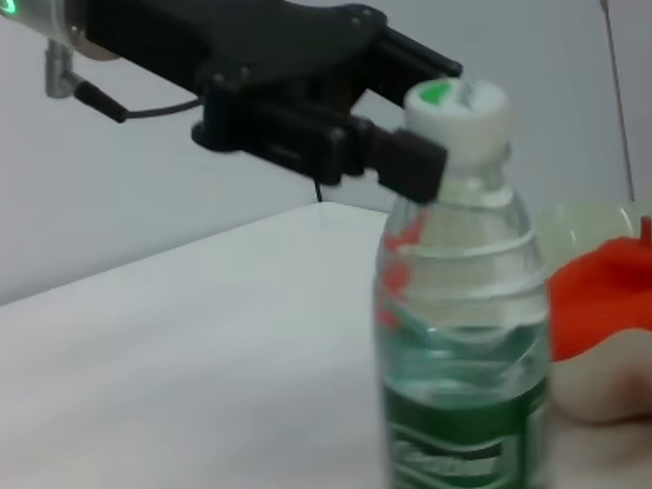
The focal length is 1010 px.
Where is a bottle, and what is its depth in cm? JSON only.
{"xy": [462, 307], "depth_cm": 32.0}
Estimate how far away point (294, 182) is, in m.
0.969
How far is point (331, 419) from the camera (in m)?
0.514
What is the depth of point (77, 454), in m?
0.527
